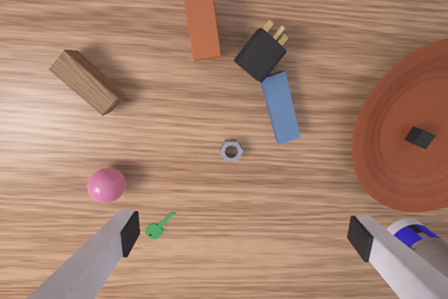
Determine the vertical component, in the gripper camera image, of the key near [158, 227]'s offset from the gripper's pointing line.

Down 5.5 inches

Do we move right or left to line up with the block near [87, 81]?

Left

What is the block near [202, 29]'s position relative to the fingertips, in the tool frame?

Left 1.3 inches, up 4.3 inches, forward 6.4 inches

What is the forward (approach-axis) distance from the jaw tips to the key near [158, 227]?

8.1 inches

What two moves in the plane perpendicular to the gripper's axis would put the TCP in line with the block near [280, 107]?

Right 2.1 inches, up 1.2 inches

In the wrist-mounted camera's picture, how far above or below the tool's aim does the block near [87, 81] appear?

Up 2.4 inches

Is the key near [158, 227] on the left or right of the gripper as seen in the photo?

Left

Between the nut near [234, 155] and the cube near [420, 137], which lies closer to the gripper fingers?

The nut

